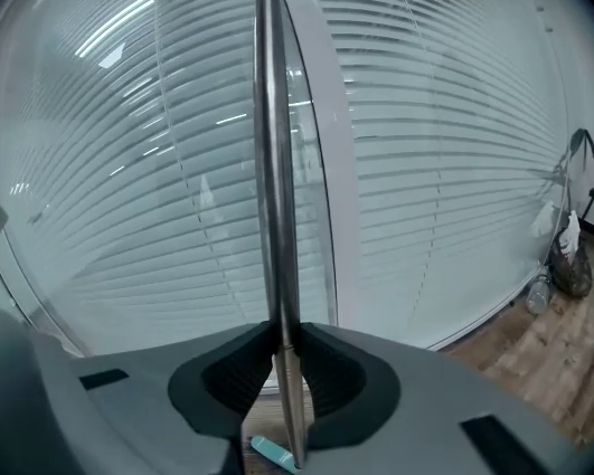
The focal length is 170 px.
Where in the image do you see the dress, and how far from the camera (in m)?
Not in the image.
